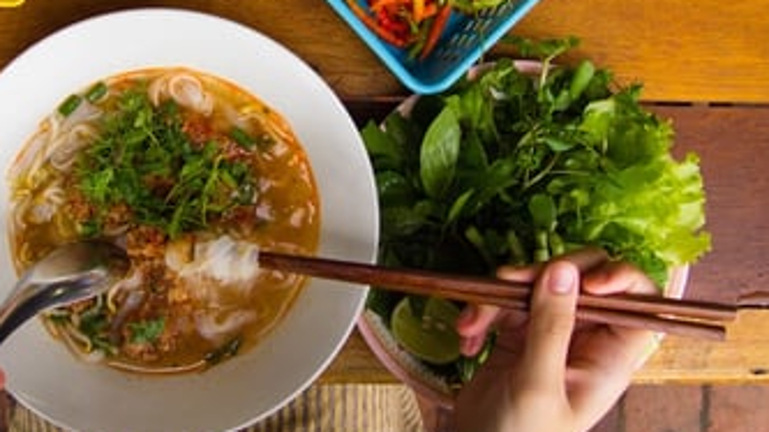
- The white plate at 105,384 — depth? (in cm) Return JSON.
- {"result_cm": 71.3}
- How long is the wooden chopstick at 518,294, measured along its longest visible side? (in cm) Return JSON.
- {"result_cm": 21.5}
